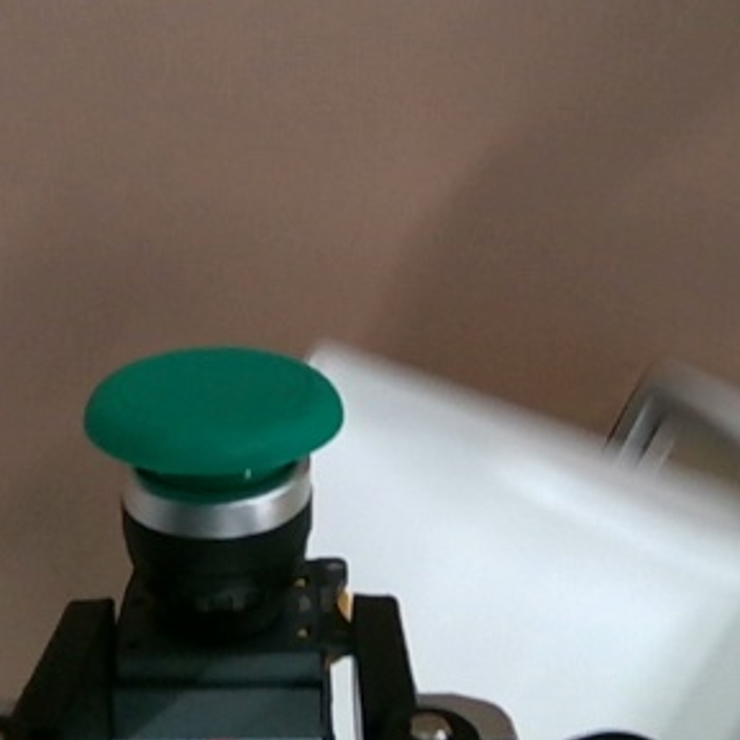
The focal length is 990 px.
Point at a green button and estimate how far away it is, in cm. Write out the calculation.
Position in the image: (218, 423)
Opposite edges: (85, 422), (339, 422)
Apparent size = 339 − 85 = 254 px
Physical size ≈ 3.6 cm
Distance = focal length × physical size / apparent size = 990 × 3.6 / 254 = 14.0 cm
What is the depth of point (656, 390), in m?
0.350
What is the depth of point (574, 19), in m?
0.325
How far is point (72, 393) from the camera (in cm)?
35.2
